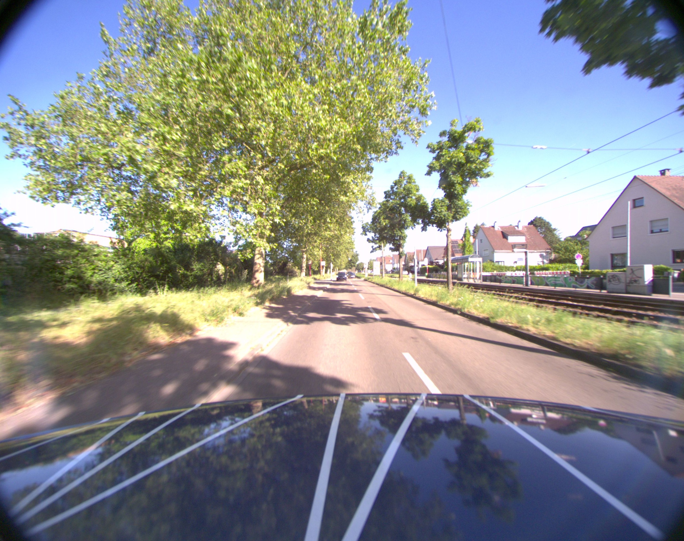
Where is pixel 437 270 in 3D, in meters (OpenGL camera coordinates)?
(25.25, 0.81, -64.66)

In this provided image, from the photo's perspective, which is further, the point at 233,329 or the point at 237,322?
the point at 237,322

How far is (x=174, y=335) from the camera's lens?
17.1 ft

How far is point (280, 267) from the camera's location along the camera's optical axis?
5123 cm

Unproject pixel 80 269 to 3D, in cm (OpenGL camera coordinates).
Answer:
(-1075, 16, -983)

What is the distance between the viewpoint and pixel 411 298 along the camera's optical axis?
1381cm

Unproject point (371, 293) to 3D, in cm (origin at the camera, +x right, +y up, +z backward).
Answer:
(215, -154, -1813)

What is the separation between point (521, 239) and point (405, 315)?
177 ft

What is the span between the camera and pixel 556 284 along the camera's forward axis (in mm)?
16303

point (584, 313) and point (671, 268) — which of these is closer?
point (584, 313)

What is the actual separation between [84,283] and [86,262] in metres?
0.86

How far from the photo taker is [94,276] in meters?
10.4

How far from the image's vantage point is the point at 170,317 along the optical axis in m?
5.92

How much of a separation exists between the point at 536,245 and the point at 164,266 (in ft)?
199

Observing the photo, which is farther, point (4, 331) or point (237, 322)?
point (237, 322)

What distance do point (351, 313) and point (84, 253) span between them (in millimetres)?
11842

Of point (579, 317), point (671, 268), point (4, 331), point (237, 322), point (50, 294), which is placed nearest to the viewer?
point (4, 331)

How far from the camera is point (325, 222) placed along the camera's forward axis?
19525 millimetres

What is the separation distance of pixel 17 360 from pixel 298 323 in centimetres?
551

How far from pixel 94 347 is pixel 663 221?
1588 inches

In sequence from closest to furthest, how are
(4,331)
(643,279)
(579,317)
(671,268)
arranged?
(4,331) → (579,317) → (643,279) → (671,268)

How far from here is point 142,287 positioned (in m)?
13.3

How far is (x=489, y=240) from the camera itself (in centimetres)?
4995
